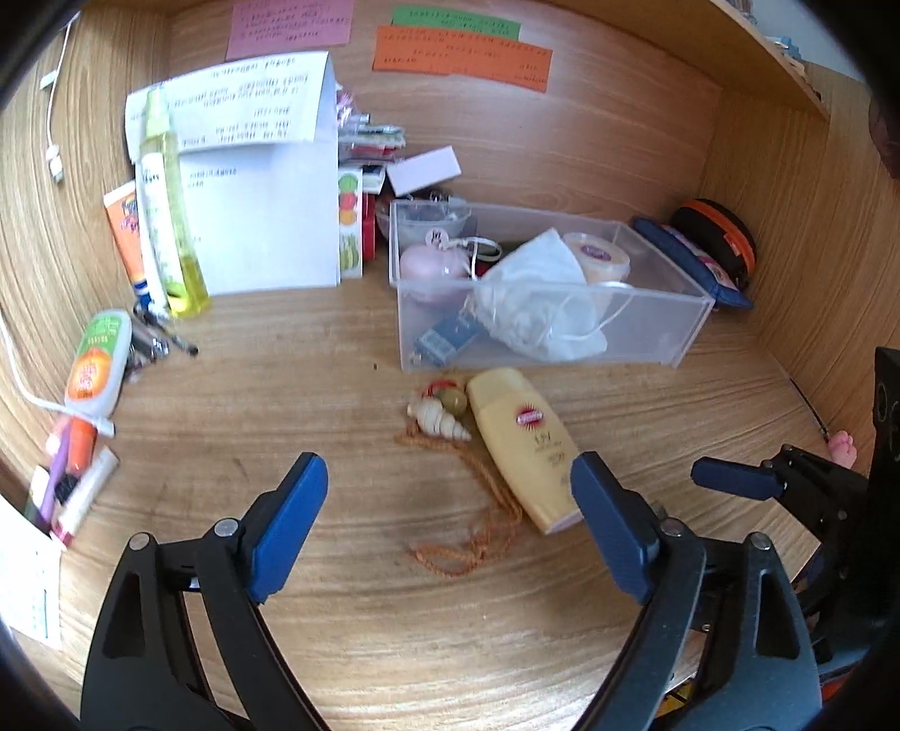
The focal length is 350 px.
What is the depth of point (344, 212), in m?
0.28
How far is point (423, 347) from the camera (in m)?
0.22
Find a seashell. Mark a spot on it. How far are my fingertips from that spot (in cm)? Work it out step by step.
Where the fingertips would meet: pixel (449, 453), depth ≈ 13.1 cm
Seashell: pixel (429, 415), depth ≈ 19.0 cm
Forward = object depth − fingertip depth = 19.0 − 13.1 = 5.9 cm
Right of the fingertips ≈ -1.1 cm
Down from the fingertips ≈ -0.6 cm
Distance = √(forward² + right² + down²) = √(5.9² + (-1.1)² + (-0.6)²) = 6.0 cm
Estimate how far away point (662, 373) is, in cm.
26.5
